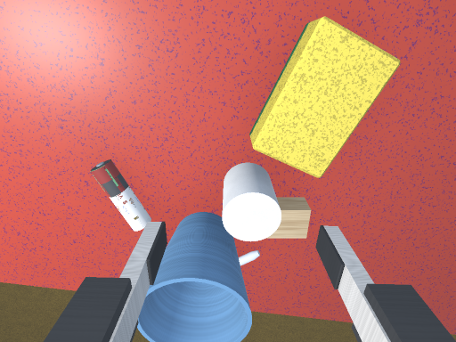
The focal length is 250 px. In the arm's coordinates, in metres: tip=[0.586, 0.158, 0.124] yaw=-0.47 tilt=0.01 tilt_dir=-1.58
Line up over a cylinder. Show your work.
Cylinder: at (249, 203)
Going straight down, the gripper lands at: (240, 211)
Error right in the picture: about 0.007 m
Error up in the picture: about 0.007 m
Picture right, in the arm's axes = (cos(yaw), sin(yaw)) = (cos(-0.47), sin(-0.47)) = (0.892, -0.453)
Picture up, in the arm's axes = (-sin(yaw), cos(yaw)) = (0.453, 0.892)
Move = error right * picture right + error up * picture up = 0.007 * (0.892, -0.453) + 0.007 * (0.453, 0.892) = (0.009, 0.003) m
Goal = tip + move = (0.586, 0.158) + (0.009, 0.003) = (0.595, 0.161) m
Length of the move = sqrt(0.009^2 + 0.003^2) = 0.009 m
Lined up before moving (within 0.02 m)? 0.009 < 0.02, so yes
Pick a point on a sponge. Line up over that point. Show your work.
Sponge: at (321, 96)
Going straight down, the gripper lands at: (240, 211)
Error right in the picture: about 0.048 m
Error up in the picture: about 0.076 m
Picture right, in the arm's axes = (cos(yaw), sin(yaw)) = (cos(-0.47), sin(-0.47)) = (0.892, -0.453)
Picture up, in the arm's axes = (-sin(yaw), cos(yaw)) = (0.453, 0.892)
Move = error right * picture right + error up * picture up = 0.048 * (0.892, -0.453) + 0.076 * (0.453, 0.892) = (0.077, 0.046) m
Goal = tip + move = (0.586, 0.158) + (0.077, 0.046) = (0.663, 0.204) m
Length of the move = sqrt(0.077^2 + 0.046^2) = 0.090 m
Lined up before moving (within 0.02 m)? 0.090 >= 0.02, so no
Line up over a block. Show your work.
Block: at (292, 218)
Going straight down, the gripper lands at: (240, 211)
Error right in the picture: about 0.047 m
Error up in the picture: about -0.027 m
Picture right, in the arm's axes = (cos(yaw), sin(yaw)) = (cos(-0.47), sin(-0.47)) = (0.892, -0.453)
Picture up, in the arm's axes = (-sin(yaw), cos(yaw)) = (0.453, 0.892)
Move = error right * picture right + error up * picture up = 0.047 * (0.892, -0.453) + (-0.027) * (0.453, 0.892) = (0.030, -0.045) m
Goal = tip + move = (0.586, 0.158) + (0.030, -0.045) = (0.616, 0.113) m
Length of the move = sqrt(0.030^2 + (-0.045)^2) = 0.054 m
Lined up before moving (within 0.02 m)? 0.054 >= 0.02, so no
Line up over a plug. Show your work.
Plug: at (248, 257)
Going straight down, the gripper lands at: (240, 211)
Error right in the picture: about 0.015 m
Error up in the picture: about -0.084 m
Picture right, in the arm's axes = (cos(yaw), sin(yaw)) = (cos(-0.47), sin(-0.47)) = (0.892, -0.453)
Picture up, in the arm's axes = (-sin(yaw), cos(yaw)) = (0.453, 0.892)
Move = error right * picture right + error up * picture up = 0.015 * (0.892, -0.453) + (-0.084) * (0.453, 0.892) = (-0.025, -0.082) m
Goal = tip + move = (0.586, 0.158) + (-0.025, -0.082) = (0.561, 0.076) m
Length of the move = sqrt((-0.025)^2 + (-0.082)^2) = 0.086 m
Lined up before moving (within 0.02 m)? 0.086 >= 0.02, so no
